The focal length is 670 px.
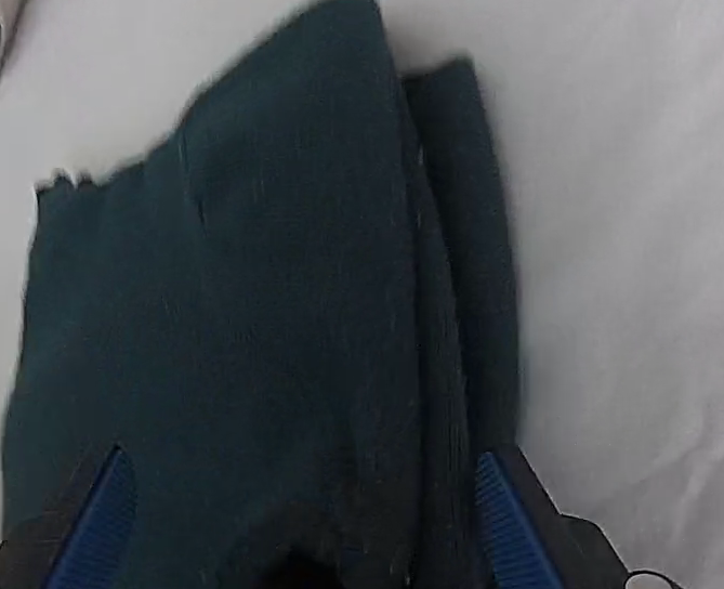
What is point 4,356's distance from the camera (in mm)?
370

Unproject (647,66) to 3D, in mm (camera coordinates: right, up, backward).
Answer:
(69, 54, -144)

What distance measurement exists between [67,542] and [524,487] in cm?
7.4

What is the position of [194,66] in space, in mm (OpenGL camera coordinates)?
(-75, 104, -285)

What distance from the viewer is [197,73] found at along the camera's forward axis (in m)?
0.281

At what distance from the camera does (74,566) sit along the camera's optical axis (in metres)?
0.085

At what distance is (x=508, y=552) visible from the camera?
0.102m

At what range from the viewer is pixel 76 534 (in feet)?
0.293

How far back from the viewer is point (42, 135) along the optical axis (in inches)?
17.04

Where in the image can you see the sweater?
[253,347]

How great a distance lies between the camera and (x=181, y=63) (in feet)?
0.973

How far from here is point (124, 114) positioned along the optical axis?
329 mm
